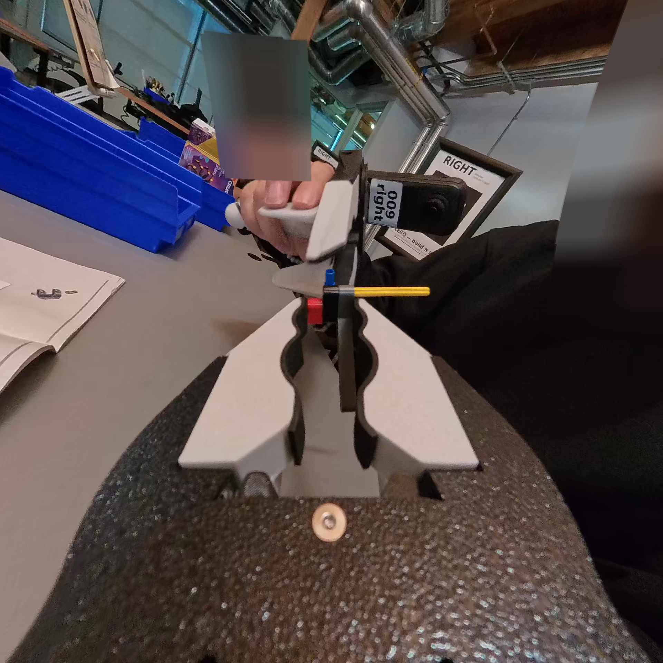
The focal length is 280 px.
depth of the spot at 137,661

Roughly 3.6 centimetres from the viewpoint.

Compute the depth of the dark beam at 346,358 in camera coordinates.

Around 14.5 centimetres.

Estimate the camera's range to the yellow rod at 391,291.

About 14.4 centimetres from the camera.

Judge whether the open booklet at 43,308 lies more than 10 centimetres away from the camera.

Yes

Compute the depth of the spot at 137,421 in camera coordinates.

About 19.1 centimetres from the camera.

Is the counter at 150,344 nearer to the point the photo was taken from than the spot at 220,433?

No

